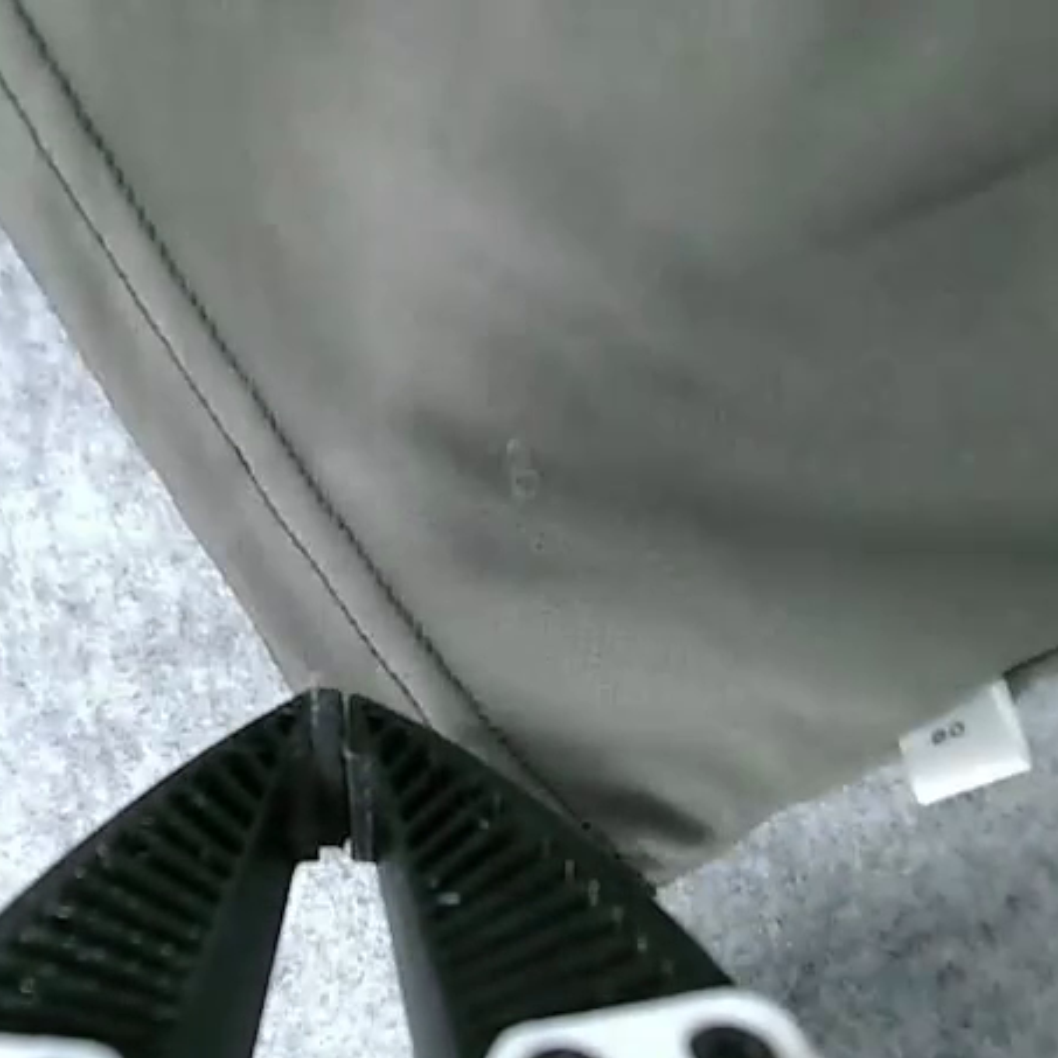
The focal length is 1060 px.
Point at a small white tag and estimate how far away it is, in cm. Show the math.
Location: (970, 748)
Opposite edges: (908, 761), (1018, 724)
Size in the image = sqrt((1018 - 908)^2 + (761 - 724)^2) = 116 px
True size ≈ 1.6 cm
Distance from the camera = focal length * true size / size in the image = 1060 * 1.6 / 116 = 14.6 cm
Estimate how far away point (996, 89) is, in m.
0.132
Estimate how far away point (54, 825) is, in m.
0.175
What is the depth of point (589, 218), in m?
0.142
